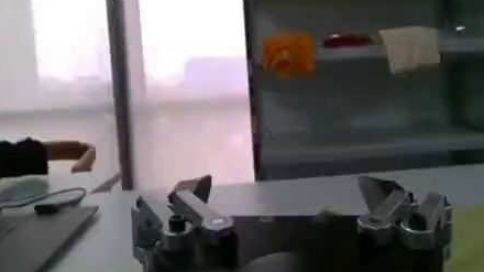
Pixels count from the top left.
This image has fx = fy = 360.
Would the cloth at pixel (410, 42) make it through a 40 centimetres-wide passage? Yes
